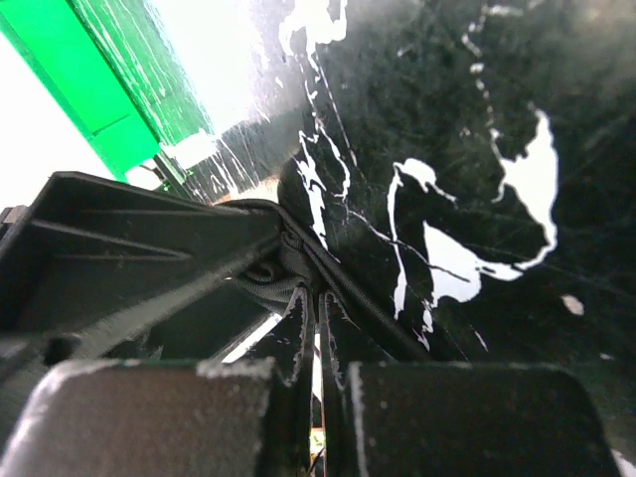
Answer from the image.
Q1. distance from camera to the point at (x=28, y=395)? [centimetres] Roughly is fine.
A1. Looks like 10 centimetres.

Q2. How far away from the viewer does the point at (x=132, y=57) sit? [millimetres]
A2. The camera is 235 millimetres from the point at (x=132, y=57).

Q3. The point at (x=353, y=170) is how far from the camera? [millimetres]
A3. The depth is 81 millimetres.

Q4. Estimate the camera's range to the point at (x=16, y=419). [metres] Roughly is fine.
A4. It's about 0.10 metres away.

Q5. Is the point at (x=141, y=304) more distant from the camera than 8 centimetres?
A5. yep

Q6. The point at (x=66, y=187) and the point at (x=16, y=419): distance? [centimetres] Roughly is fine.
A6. I'd say 7 centimetres.

